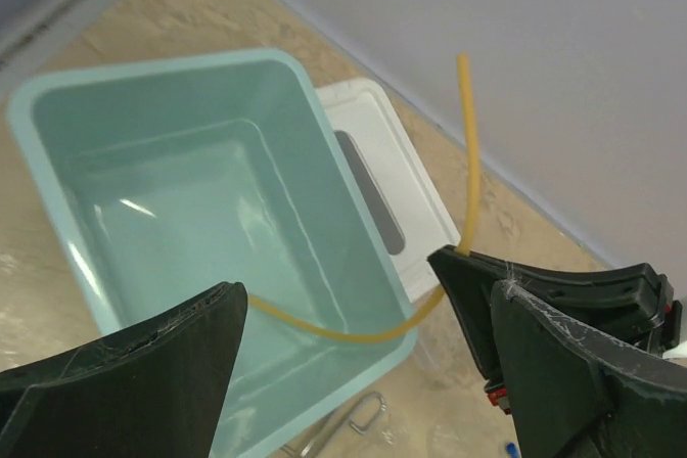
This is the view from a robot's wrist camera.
If you stood beside the camera facing the same way as the lens, which side is the bin near (52, 100) on, left or right?
left
Sliding the camera sideways to get the bin near (52, 100) out of the shot quickest, which way should it move, right or left?
right
